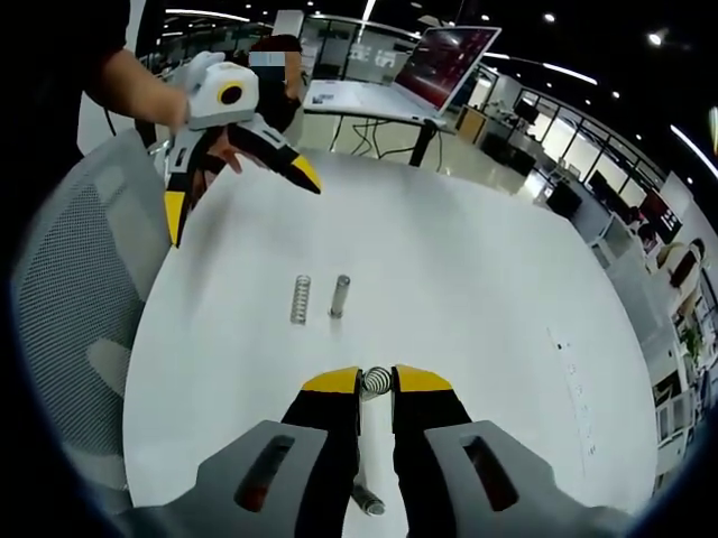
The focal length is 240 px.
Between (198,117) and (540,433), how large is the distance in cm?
50.3

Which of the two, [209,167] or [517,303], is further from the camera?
[209,167]

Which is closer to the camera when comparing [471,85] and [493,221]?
[493,221]

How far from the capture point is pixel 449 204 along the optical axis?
0.471 meters

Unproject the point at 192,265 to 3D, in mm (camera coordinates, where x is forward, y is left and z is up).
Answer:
(230, 213, 1)

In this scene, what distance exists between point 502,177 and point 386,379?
13.186 ft

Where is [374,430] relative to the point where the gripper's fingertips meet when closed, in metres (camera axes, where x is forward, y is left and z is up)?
(0.045, 0.000, -0.083)

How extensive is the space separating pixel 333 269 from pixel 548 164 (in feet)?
18.579

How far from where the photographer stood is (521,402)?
21.0 centimetres

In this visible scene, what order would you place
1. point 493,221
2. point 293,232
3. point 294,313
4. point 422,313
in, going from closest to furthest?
point 294,313, point 422,313, point 293,232, point 493,221

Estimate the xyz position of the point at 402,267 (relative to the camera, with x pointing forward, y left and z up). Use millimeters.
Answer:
(313, -44, -2)

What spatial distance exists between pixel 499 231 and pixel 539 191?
4.510 metres

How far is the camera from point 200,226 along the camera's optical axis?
0.887 ft

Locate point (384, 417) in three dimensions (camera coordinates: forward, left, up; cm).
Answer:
(18.1, -1.4, -13.6)

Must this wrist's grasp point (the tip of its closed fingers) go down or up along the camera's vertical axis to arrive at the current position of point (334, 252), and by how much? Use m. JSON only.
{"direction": "up", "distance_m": 0.078}

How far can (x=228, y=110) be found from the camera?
0.504 ft

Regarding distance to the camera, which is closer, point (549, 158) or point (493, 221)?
point (493, 221)

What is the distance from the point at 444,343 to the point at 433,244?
16.7 cm

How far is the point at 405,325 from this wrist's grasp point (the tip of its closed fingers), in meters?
0.133

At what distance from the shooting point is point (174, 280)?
8.23 inches

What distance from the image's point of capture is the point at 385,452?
158 millimetres

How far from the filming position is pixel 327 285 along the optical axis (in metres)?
0.265

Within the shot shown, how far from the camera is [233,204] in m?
0.316

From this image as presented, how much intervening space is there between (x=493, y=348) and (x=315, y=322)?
0.711ft

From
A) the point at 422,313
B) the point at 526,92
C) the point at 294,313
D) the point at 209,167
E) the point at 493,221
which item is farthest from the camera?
the point at 526,92

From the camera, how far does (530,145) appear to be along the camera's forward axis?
11.798 ft

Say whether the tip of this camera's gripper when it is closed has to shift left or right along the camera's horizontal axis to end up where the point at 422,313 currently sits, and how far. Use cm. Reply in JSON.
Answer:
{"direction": "right", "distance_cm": 5.9}
